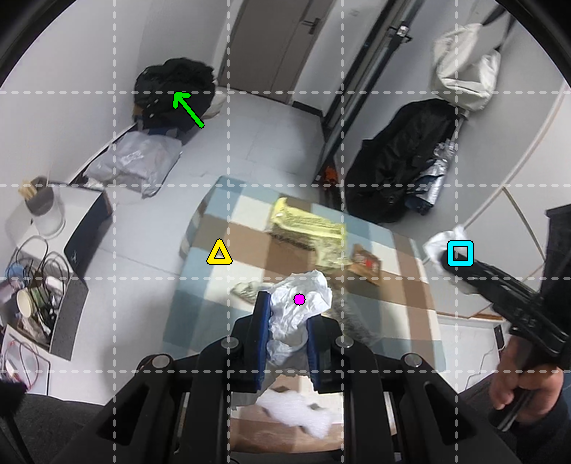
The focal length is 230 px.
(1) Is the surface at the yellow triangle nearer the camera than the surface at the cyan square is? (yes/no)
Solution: No
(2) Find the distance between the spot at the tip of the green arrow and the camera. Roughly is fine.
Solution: About 79 cm
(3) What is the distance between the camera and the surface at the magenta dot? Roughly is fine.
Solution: About 11 cm
